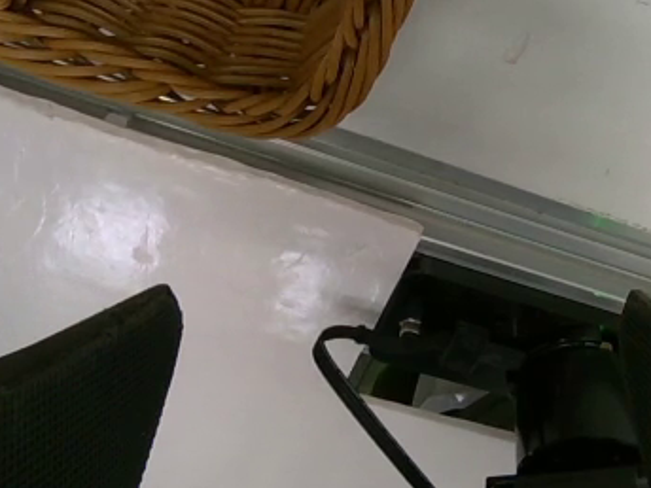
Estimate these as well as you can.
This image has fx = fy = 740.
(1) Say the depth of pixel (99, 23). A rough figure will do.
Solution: 9in
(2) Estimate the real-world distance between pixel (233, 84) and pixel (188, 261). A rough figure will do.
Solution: 6in
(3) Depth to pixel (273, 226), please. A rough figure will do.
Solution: 13in
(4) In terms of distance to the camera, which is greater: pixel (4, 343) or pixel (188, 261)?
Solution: Pixel (4, 343)
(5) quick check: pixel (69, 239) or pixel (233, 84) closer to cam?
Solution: Pixel (233, 84)
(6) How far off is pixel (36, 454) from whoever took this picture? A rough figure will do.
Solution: 4in
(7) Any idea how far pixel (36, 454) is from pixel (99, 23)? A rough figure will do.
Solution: 6in
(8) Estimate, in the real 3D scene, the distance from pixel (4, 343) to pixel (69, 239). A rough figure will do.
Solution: 4in
